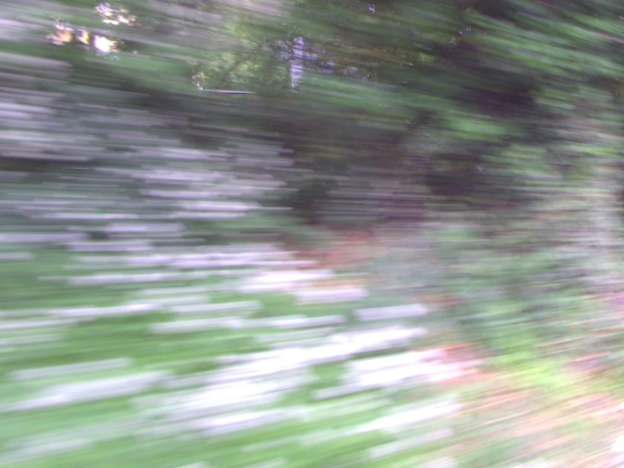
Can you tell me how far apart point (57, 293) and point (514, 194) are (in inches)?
118

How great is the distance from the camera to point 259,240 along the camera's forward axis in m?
4.64

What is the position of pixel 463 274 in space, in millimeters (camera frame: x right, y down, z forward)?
(896, 231, 3829)

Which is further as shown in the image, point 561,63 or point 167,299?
point 561,63

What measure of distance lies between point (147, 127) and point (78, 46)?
0.66 meters

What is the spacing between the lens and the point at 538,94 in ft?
13.7

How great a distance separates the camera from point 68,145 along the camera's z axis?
4.08 metres

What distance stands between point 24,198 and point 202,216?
975mm

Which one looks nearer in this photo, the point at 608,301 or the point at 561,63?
the point at 561,63

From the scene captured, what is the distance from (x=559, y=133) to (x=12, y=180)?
3.52 meters

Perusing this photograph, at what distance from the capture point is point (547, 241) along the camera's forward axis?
4.46 m

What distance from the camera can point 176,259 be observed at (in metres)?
3.69

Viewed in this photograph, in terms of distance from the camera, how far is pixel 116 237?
392cm

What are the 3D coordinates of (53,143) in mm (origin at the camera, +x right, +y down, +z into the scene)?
(-1300, -450, 3612)

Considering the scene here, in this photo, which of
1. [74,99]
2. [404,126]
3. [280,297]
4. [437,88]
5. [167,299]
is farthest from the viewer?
[404,126]

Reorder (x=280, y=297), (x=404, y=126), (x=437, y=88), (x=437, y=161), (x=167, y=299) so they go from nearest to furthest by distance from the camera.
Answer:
(x=167, y=299)
(x=280, y=297)
(x=437, y=88)
(x=404, y=126)
(x=437, y=161)

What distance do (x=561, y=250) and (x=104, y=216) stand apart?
2.72 m

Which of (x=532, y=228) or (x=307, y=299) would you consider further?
(x=532, y=228)

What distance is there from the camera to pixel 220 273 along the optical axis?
13.6 ft

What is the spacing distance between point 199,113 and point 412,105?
1.41m

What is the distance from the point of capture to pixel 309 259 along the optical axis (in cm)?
485

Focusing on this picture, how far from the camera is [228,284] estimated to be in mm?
3663

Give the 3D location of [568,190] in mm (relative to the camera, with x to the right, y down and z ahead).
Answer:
(1811, -299, 4448)
